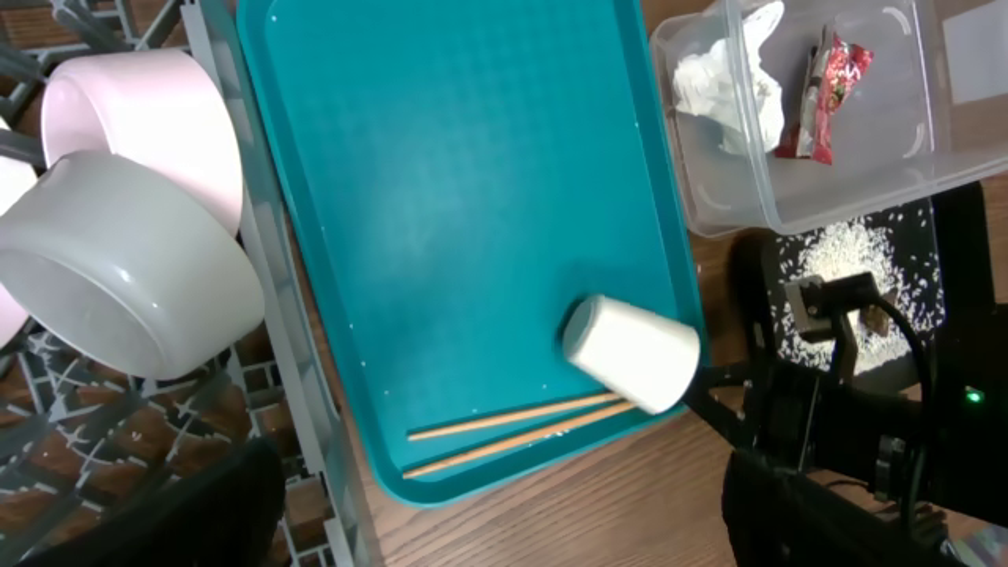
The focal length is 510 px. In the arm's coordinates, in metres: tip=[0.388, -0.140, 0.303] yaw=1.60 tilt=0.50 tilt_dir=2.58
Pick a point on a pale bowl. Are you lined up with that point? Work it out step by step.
Pale bowl: at (126, 262)
Spot straight below the gripper: (387, 310)
Offset right in the image ≈ -0.115 m
Offset up in the image ≈ 0.036 m
Image right, in the arm's axes = (cos(yaw), sin(yaw)) = (cos(1.60), sin(1.60)) = (-0.029, 1.000)
Image up, in the arm's axes = (-sin(yaw), cos(yaw)) = (-1.000, -0.029)
Move = offset right * image right + offset up * image up = -0.115 * (-0.029, 1.000) + 0.036 * (-1.000, -0.029) = (-0.033, -0.116) m
Goal = tip + move = (0.388, -0.140) + (-0.033, -0.116) = (0.355, -0.256) m
Length of the move = sqrt((-0.033)^2 + (-0.116)^2) = 0.121 m
Lined up (within 0.02 m)? 0.121 >= 0.02, so no
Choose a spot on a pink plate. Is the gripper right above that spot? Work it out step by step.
Pink plate: at (150, 111)
Spot straight below the gripper: (387, 310)
Offset right in the image ≈ -0.114 m
Offset up in the image ≈ 0.105 m
Image right, in the arm's axes = (cos(yaw), sin(yaw)) = (cos(1.60), sin(1.60)) = (-0.029, 1.000)
Image up, in the arm's axes = (-sin(yaw), cos(yaw)) = (-1.000, -0.029)
Move = offset right * image right + offset up * image up = -0.114 * (-0.029, 1.000) + 0.105 * (-1.000, -0.029) = (-0.102, -0.117) m
Goal = tip + move = (0.388, -0.140) + (-0.102, -0.117) = (0.286, -0.257) m
Length of the move = sqrt((-0.102)^2 + (-0.117)^2) = 0.155 m
Lined up (within 0.02 m)? 0.155 >= 0.02, so no
